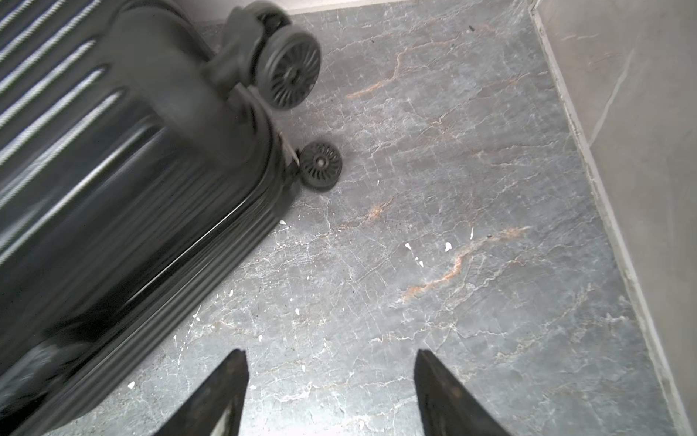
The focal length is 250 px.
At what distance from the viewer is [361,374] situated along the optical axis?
0.901 ft

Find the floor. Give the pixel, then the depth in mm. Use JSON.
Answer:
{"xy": [452, 227], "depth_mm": 316}

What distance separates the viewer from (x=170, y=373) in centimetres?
27.5

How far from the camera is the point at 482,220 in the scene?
0.318m

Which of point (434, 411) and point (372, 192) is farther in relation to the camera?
point (372, 192)

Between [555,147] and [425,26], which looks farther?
[425,26]

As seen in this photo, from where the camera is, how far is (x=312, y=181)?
0.314 metres

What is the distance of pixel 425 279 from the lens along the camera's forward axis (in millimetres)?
300

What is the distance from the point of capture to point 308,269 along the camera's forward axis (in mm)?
304

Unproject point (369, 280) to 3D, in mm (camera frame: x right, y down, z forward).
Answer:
(24, 70, 301)

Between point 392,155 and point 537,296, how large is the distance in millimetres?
230

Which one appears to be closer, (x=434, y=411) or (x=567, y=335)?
(x=434, y=411)

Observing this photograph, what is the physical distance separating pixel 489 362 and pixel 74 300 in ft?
1.221

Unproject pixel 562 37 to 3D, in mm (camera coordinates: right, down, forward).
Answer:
(330, -260, 402)

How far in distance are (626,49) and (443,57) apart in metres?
0.210

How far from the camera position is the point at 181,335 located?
28.5cm

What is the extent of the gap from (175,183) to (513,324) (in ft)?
1.151

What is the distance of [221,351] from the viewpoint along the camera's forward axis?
0.281 m
